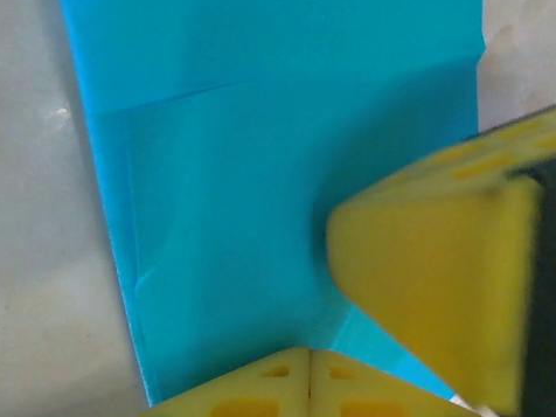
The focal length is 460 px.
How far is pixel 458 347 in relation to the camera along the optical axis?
6.3 cm

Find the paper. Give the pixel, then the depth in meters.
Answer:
[290,97], 0.080 meters

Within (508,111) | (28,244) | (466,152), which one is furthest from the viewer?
(508,111)

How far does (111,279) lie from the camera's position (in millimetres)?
71

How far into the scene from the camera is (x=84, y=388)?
71 millimetres

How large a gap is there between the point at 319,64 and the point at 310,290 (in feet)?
0.140

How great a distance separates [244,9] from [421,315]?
55 millimetres

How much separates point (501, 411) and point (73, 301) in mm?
62

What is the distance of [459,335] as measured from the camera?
62mm

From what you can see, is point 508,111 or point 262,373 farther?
point 508,111

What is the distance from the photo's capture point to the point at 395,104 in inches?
3.77

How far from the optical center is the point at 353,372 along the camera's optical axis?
0.264ft

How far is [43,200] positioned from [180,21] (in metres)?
0.032

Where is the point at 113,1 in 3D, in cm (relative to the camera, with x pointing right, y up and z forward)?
(-2.2, 2.8, 6.3)

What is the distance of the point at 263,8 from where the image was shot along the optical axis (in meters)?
0.074

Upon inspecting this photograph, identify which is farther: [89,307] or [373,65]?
[373,65]

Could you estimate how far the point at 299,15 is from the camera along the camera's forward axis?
0.257 ft

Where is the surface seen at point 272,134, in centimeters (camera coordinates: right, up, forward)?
(-0.1, 1.3, 7.9)
